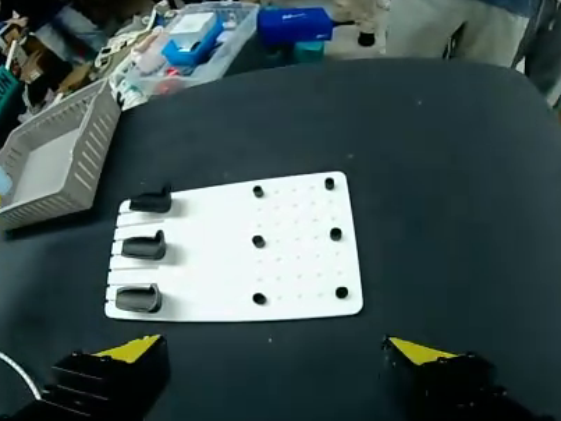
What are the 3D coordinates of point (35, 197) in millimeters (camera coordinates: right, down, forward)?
(-361, -28, 323)

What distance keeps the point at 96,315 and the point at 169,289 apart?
0.401ft

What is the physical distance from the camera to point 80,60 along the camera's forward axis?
1.828 meters

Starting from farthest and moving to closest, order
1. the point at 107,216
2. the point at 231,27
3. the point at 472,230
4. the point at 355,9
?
the point at 355,9
the point at 231,27
the point at 107,216
the point at 472,230

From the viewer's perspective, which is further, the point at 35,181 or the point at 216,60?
the point at 216,60

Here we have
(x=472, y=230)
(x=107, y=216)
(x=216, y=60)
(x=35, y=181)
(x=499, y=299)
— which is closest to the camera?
(x=499, y=299)

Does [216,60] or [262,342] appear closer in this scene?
[262,342]

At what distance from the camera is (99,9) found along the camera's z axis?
2.376 m

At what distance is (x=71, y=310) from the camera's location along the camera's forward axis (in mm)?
316

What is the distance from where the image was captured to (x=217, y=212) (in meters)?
0.335

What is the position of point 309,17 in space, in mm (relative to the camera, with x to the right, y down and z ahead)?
(137, -890, 1136)

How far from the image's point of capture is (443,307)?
0.839ft

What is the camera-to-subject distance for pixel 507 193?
0.973 ft

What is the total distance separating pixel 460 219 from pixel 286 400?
272 mm

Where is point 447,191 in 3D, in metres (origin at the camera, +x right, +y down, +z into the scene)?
(0.200, -0.026, 0.311)

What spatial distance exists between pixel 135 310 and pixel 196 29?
699 mm

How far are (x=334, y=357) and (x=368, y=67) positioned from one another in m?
0.427

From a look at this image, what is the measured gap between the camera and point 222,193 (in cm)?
34.6

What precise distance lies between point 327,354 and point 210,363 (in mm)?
120

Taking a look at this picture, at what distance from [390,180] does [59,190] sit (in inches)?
16.91

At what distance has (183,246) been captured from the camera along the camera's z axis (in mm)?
323

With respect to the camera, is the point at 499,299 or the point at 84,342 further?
the point at 84,342

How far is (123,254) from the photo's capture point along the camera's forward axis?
0.996 ft
